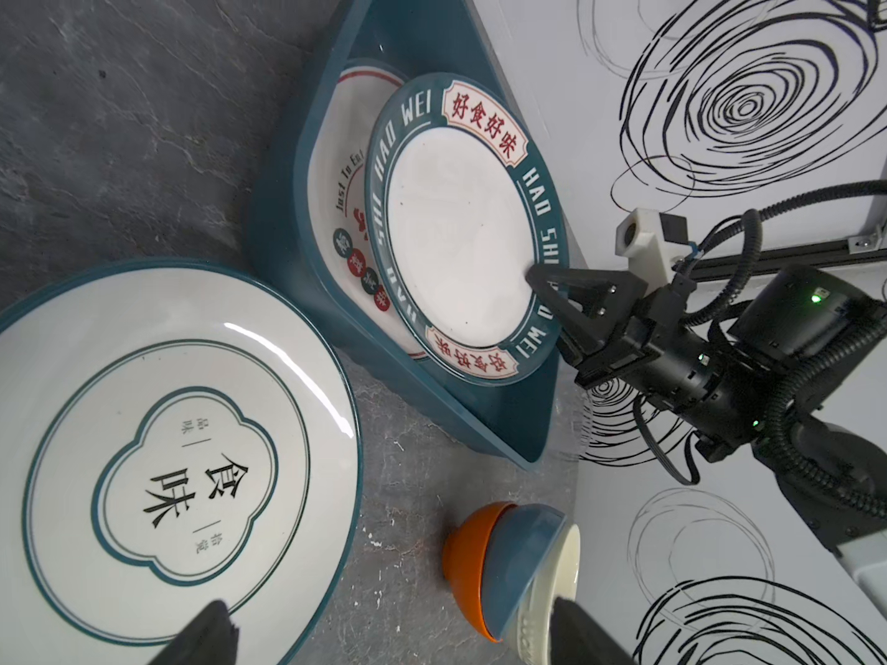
I wonder which is closer to the gripper fingertips, the teal-lettered plate located at (466, 219) or the white plate located at (121, 468). Answer in a sentence.
Answer: That's the white plate.
what move, relative to the hand itself, reaches the dark teal plastic bin located at (416, 35)
Answer in a sentence.
Answer: Move the gripper 2.2 cm right, 16.3 cm up and 31.9 cm forward.
